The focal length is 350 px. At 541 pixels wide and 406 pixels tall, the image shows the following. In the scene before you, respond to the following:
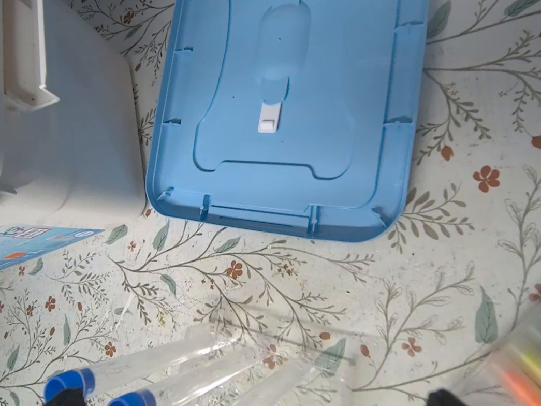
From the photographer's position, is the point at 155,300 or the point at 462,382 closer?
the point at 462,382

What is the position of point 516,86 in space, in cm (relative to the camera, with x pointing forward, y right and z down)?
(25.8, 17.5, -7.8)

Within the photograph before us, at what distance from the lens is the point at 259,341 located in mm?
296

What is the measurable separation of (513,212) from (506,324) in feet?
0.232

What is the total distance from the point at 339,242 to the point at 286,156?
0.084m

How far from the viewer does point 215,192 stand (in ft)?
1.084

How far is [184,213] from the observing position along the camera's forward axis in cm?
33.7

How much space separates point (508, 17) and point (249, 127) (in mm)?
213

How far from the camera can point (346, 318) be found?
10.78 inches

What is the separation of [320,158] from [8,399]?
44.4 centimetres

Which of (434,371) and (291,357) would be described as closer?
(434,371)

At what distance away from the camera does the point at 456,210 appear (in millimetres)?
259

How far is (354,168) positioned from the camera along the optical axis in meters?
0.285

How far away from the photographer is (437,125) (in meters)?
0.273

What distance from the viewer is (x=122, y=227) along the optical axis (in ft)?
1.224

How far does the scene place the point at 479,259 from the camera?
0.816ft

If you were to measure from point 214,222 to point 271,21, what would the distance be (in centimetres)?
18.8

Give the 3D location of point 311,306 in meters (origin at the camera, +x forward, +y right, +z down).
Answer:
(0.285, 0.033, 0.080)

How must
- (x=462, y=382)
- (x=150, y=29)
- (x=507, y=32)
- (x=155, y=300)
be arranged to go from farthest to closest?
(x=150, y=29) → (x=155, y=300) → (x=507, y=32) → (x=462, y=382)

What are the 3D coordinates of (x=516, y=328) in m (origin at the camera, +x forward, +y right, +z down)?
(0.226, 0.155, 0.075)

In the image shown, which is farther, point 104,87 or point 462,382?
point 104,87

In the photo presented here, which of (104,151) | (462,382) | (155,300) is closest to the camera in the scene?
(462,382)

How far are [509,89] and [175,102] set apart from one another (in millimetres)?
293
